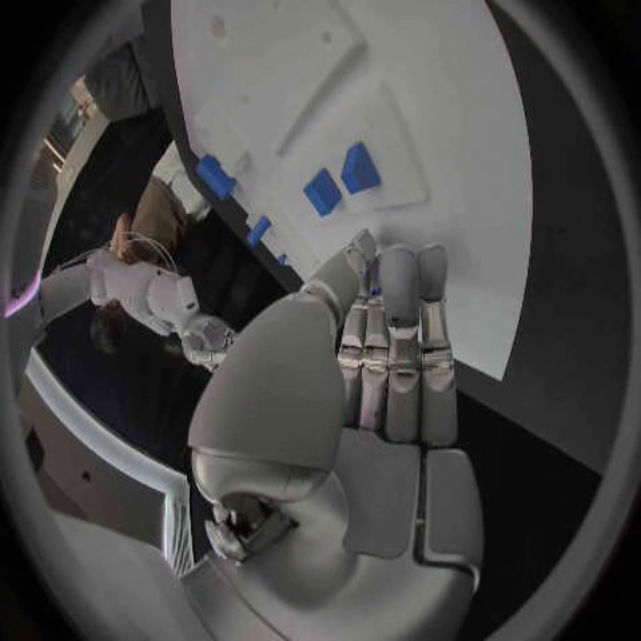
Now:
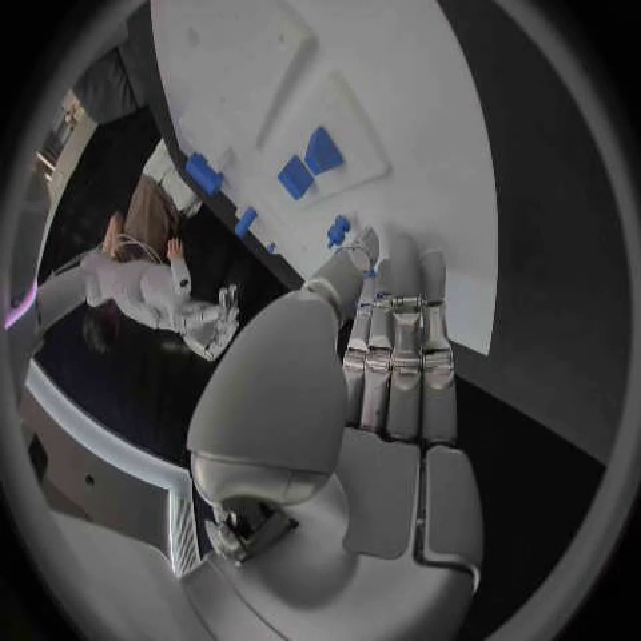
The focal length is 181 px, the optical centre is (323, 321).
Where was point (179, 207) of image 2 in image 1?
[188, 210]
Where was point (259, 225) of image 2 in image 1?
[272, 235]
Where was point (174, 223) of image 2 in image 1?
[182, 227]
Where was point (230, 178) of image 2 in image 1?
[244, 184]
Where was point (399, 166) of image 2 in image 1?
[439, 194]
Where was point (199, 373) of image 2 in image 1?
[201, 378]
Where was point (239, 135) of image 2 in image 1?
[260, 141]
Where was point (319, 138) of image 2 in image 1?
[359, 154]
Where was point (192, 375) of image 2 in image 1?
[194, 380]
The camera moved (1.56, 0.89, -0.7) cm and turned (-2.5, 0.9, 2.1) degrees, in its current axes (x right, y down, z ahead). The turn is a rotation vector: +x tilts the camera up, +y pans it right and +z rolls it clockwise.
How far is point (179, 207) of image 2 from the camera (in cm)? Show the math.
Same point in image 1: (188, 210)
Lens distortion: too large to triangulate
Estimated depth: about 70.8 cm
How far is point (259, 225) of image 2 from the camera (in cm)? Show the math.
Same point in image 1: (272, 235)
Lens distortion: too large to triangulate
Estimated depth: about 27.2 cm
